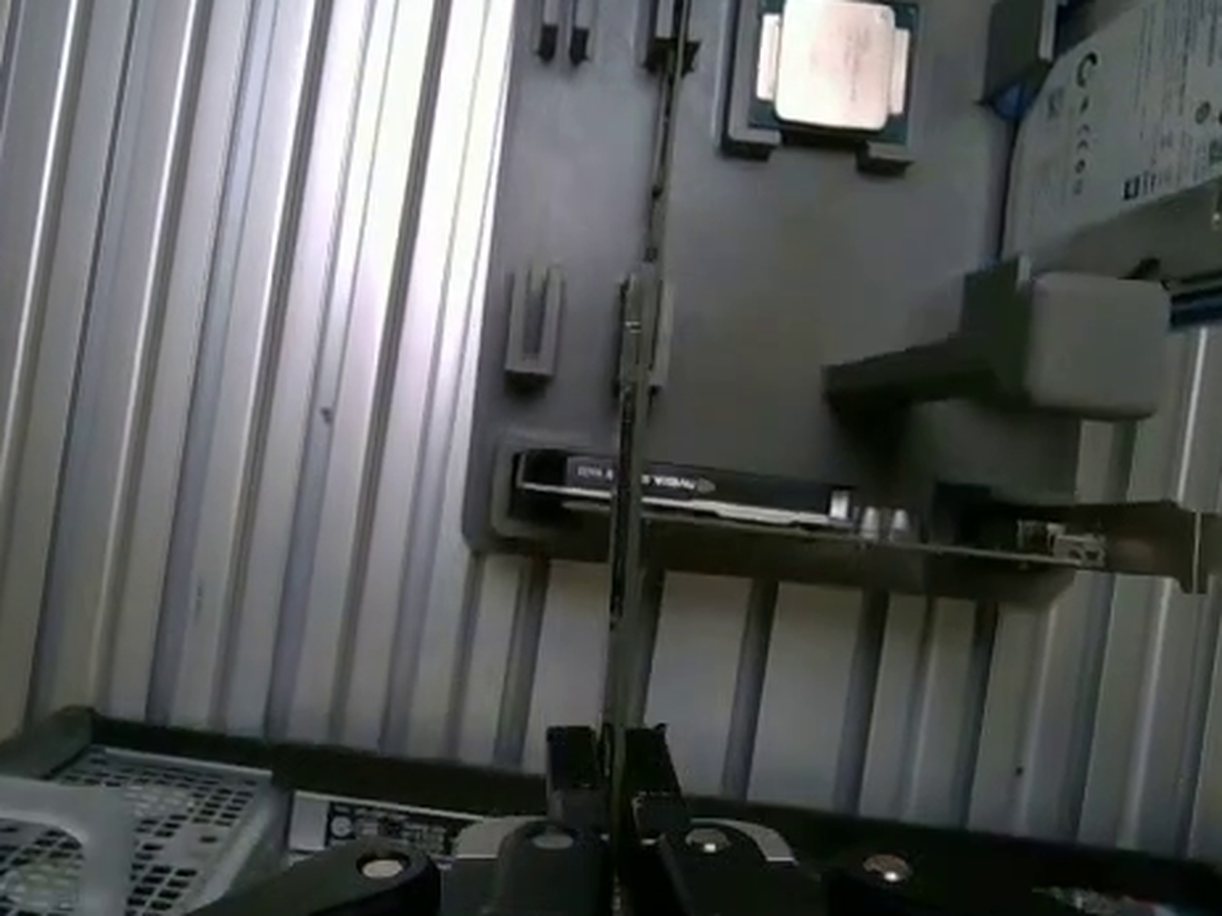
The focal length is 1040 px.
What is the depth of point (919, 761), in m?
0.358
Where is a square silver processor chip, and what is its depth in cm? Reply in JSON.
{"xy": [832, 54], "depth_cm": 33.7}
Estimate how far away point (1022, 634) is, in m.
0.360
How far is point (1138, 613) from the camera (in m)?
0.361
